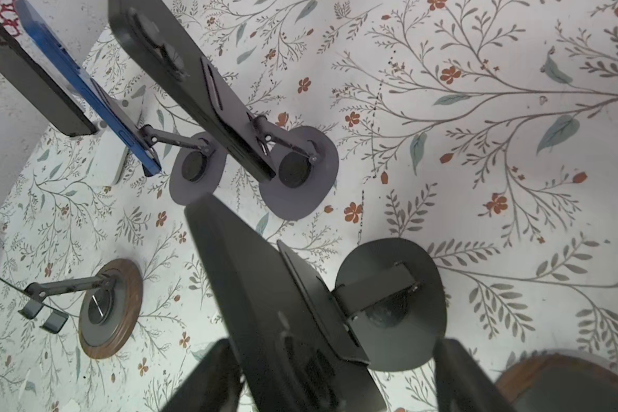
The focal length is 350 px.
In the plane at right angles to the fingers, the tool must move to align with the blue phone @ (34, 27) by 19.4 cm left and 5.8 cm up.
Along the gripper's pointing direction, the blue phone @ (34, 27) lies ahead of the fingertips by 17.1 cm.
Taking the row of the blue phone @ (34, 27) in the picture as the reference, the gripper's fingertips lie below it.
